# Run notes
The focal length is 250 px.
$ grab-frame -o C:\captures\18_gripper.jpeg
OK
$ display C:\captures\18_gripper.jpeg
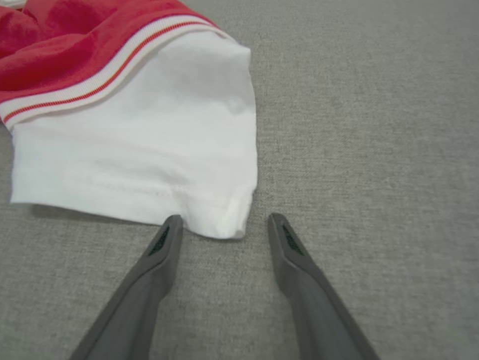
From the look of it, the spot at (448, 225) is 10 cm from the camera.
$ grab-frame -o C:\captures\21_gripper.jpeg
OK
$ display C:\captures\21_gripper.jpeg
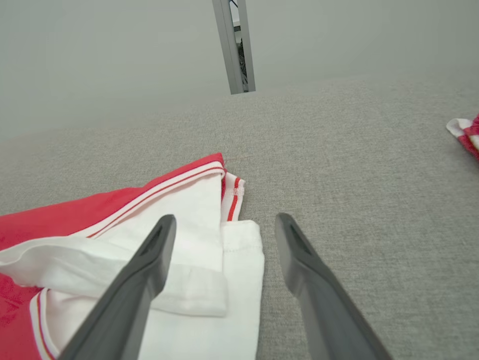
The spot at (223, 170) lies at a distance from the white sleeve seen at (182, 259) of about 7 cm.
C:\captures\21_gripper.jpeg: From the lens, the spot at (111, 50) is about 58 cm away.
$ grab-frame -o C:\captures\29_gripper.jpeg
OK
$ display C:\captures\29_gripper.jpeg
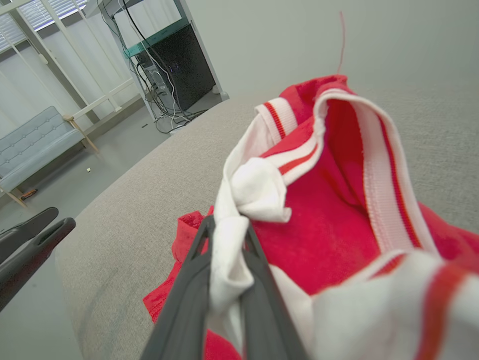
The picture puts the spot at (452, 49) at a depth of 46 cm.
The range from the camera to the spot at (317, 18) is 57 cm.
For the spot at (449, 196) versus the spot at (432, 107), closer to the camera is the spot at (449, 196).
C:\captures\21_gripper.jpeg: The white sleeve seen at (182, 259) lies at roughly 14 cm from the camera.
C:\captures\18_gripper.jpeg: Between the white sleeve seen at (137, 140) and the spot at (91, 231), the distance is 5 cm.
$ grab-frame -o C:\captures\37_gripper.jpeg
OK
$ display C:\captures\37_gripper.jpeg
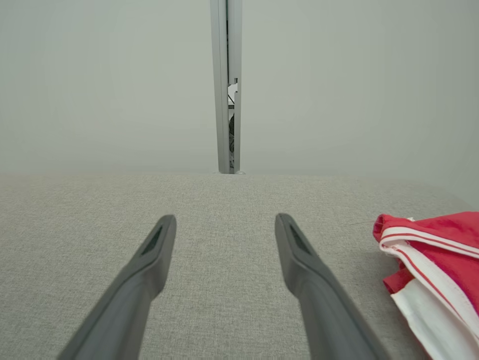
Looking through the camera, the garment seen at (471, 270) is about 18 cm away.
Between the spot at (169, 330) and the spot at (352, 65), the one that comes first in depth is the spot at (169, 330).
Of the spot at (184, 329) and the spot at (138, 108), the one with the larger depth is the spot at (138, 108).
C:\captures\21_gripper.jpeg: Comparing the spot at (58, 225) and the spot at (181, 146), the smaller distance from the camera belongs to the spot at (58, 225).
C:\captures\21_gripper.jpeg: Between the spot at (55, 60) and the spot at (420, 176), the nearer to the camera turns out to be the spot at (420, 176).
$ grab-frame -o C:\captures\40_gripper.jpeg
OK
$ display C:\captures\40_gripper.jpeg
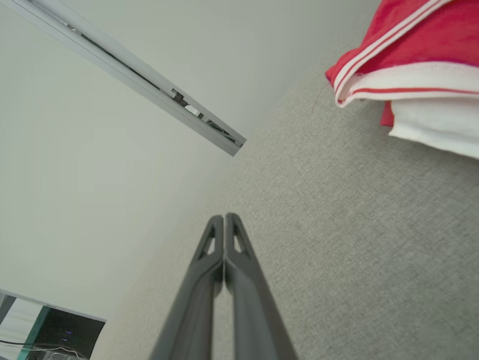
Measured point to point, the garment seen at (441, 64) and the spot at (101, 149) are 71 cm apart.
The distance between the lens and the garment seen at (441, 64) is 13 cm.
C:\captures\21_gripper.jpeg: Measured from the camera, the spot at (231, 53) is 59 cm away.
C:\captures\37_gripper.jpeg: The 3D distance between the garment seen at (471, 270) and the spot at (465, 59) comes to 60 cm.
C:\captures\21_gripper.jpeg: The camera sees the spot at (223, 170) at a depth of 18 cm.
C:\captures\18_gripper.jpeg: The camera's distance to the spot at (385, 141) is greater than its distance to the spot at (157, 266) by 5 cm.
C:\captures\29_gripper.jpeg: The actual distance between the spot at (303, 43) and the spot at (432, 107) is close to 44 cm.
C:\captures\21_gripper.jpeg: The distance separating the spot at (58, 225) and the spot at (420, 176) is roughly 28 cm.
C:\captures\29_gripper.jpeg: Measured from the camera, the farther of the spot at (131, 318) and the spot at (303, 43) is the spot at (303, 43).
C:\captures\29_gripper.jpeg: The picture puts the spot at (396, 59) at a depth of 53 cm.
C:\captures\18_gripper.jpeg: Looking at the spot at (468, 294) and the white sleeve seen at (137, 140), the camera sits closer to the spot at (468, 294).
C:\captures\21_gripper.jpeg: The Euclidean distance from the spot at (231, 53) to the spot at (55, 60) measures 45 cm.
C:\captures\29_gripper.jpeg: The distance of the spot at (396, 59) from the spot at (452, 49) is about 9 cm.
